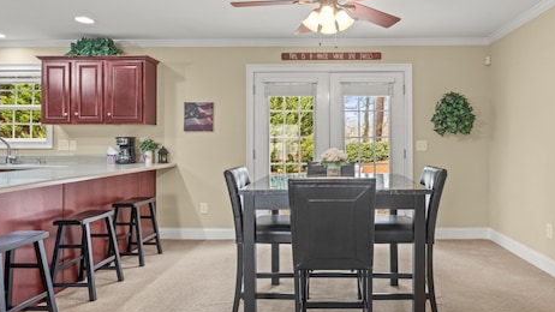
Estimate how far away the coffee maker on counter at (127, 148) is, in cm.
493.0
